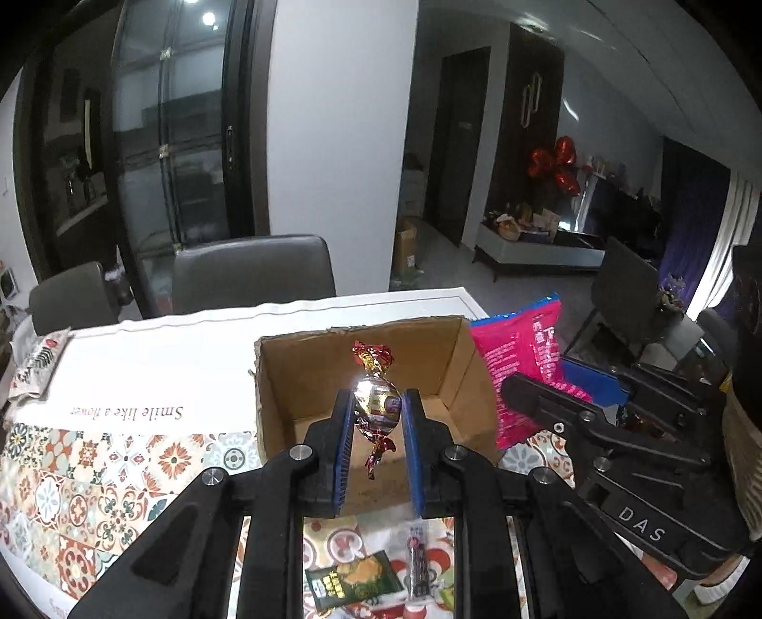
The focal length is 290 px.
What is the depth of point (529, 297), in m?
2.146
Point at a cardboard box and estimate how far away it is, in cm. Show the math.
Location: (403, 261)
Opposite edges: (403, 276), (405, 219)
Apparent size = √((405 − 403)² + (276 − 219)²) = 57 px
Physical size ≈ 30.9 cm
Depth = focal length × physical size / apparent size = 290 × 30.9 / 57 = 157.2 cm
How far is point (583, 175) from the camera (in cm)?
217.8
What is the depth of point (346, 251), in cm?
138.0
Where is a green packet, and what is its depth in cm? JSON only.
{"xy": [369, 570], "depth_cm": 21.6}
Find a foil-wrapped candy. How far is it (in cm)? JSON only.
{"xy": [376, 398], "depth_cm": 12.1}
